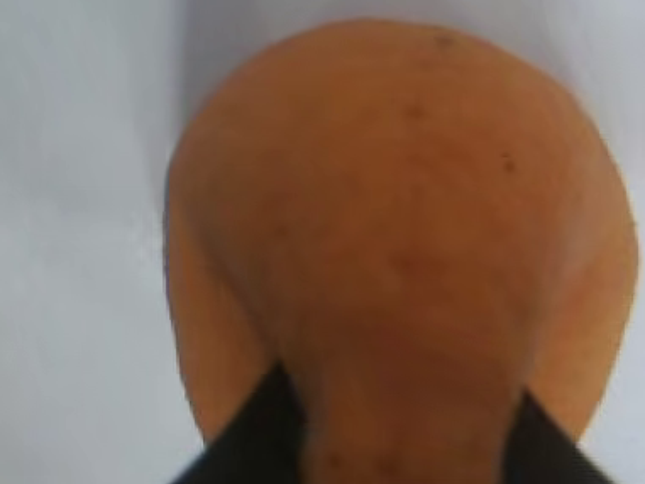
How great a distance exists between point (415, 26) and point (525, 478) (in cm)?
7.6

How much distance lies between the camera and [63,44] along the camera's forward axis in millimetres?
153

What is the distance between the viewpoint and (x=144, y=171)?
0.160m

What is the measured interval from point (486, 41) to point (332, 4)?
0.026 meters

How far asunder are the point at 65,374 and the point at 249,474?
110 millimetres

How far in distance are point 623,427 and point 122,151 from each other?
0.105 metres

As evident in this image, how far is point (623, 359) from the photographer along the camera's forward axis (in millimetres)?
156

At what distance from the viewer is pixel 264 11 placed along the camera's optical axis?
0.465 feet

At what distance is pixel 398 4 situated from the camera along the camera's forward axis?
136mm

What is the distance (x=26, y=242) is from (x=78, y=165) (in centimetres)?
2.1

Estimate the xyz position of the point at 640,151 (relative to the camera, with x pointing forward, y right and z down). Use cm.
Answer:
(13.8, 5.2, -1.5)

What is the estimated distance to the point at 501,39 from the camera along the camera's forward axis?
0.135 meters

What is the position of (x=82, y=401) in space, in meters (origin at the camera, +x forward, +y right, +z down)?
(0.187, -0.049, 0.032)

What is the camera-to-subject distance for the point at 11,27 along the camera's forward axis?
0.153 meters

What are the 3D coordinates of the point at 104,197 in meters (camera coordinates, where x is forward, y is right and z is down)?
(0.164, -0.040, -0.008)

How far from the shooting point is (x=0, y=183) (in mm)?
168

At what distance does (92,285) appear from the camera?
0.173 metres

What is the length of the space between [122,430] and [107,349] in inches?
0.76
